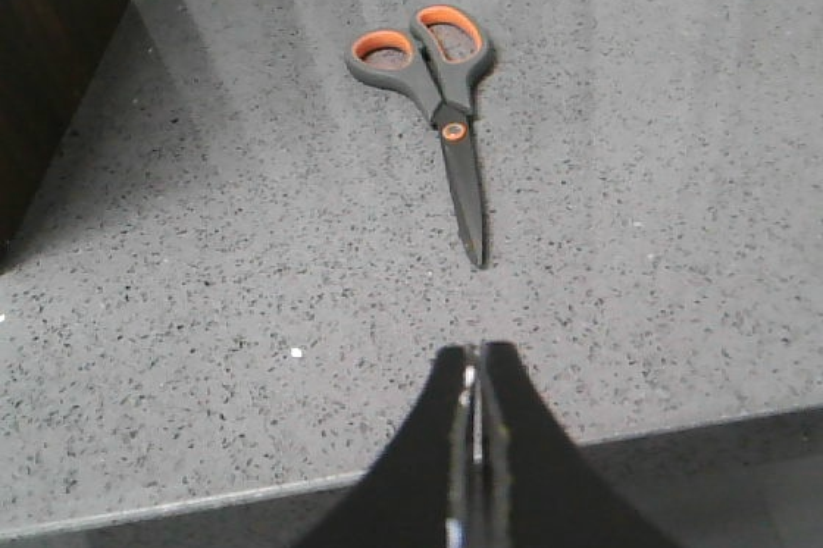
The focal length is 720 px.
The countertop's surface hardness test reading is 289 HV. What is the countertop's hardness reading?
The countertop's hardness reading is 289 HV.

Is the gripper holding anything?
No, the gripper's jaws are closed and not holding anything.

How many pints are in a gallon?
There are 8 pints in a gallon.

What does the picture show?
A pair of closed scissors with grey and orange handles lies on a speckled grey countertop, with a dark gripper pointing toward it from the bottom edge.

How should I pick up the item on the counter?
Grasp the scissors by the handles, keeping the blades closed and pointed away from people.

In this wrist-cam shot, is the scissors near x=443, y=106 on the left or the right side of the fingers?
left

